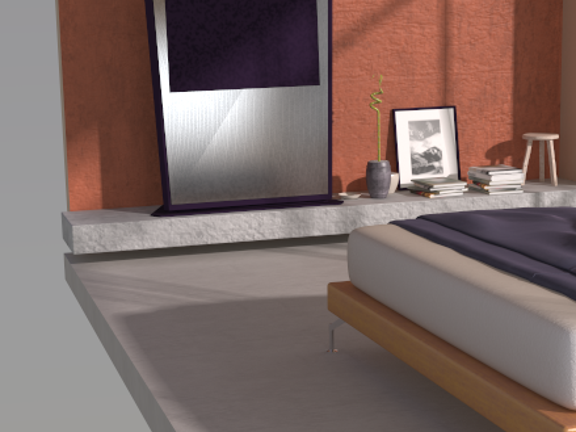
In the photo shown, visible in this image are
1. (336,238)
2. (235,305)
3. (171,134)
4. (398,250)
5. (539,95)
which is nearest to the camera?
(398,250)

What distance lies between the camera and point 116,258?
730 cm

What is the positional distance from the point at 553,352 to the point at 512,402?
234 mm

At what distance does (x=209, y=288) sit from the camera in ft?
21.0

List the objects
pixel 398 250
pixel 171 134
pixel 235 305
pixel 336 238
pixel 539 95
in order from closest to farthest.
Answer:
pixel 398 250 < pixel 235 305 < pixel 171 134 < pixel 336 238 < pixel 539 95

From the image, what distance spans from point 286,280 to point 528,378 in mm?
3140

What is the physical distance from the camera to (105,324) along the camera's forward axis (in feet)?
18.9

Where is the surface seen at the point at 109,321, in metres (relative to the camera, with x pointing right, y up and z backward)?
(-0.88, -0.52, -5.71)

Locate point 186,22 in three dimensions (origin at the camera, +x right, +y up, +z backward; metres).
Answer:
(-0.62, 1.17, -7.10)

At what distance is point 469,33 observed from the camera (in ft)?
26.6

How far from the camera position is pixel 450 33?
8074 millimetres

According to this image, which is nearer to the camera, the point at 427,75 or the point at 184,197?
the point at 184,197

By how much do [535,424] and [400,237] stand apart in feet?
4.69

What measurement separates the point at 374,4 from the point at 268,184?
58.9 inches

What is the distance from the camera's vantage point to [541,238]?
14.5 feet

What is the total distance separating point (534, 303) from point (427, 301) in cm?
64

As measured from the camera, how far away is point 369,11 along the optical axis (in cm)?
787

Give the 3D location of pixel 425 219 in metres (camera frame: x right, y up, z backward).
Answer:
(0.58, -0.02, -5.01)

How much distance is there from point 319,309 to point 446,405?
5.18 feet

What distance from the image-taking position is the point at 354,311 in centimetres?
476

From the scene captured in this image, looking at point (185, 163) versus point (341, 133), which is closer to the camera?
point (185, 163)

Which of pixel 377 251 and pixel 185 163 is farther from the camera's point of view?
pixel 185 163

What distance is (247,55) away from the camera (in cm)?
723
